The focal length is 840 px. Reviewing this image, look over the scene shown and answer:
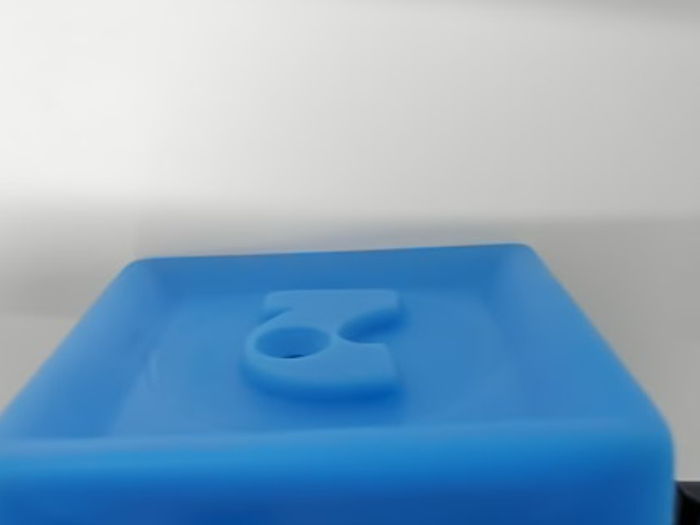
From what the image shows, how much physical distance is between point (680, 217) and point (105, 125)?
0.239ft

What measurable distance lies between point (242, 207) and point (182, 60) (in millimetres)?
19

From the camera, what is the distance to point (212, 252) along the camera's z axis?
0.108 metres

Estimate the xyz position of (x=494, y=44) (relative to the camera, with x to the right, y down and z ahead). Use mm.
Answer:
(17, -26, 102)

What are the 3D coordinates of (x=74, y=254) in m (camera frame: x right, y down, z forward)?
(-0.035, -0.001, 0.108)

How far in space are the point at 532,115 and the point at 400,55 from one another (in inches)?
0.70

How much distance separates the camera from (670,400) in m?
0.115

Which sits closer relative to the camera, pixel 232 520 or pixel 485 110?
pixel 232 520

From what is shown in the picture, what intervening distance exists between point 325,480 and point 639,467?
0.077ft

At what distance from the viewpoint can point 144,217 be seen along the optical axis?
0.107m

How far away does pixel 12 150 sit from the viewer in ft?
0.343

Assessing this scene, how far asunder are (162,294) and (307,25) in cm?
3.6

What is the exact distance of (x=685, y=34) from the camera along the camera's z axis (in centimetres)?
10.2

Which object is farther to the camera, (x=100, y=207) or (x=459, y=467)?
(x=100, y=207)

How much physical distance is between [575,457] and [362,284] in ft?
0.145

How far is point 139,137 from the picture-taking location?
0.104 meters

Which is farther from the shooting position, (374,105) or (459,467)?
(374,105)

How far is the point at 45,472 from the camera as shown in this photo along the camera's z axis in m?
0.062

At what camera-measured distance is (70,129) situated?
0.341 ft

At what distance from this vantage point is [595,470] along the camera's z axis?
0.208 ft

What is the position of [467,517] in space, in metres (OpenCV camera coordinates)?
(0.009, 0.019, 0.064)
